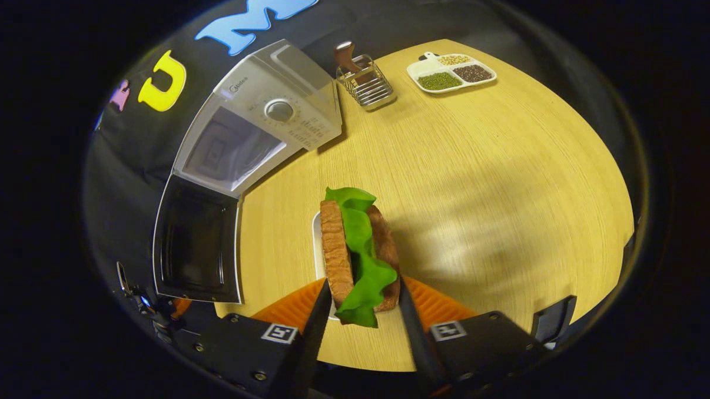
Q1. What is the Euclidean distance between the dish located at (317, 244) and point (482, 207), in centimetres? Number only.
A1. 19.8

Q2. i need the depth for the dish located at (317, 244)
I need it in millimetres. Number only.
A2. 223

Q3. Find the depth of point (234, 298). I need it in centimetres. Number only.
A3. 35.3

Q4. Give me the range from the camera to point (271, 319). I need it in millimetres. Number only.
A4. 76

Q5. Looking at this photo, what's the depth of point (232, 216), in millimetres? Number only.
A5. 451

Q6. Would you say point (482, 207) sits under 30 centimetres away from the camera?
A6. yes

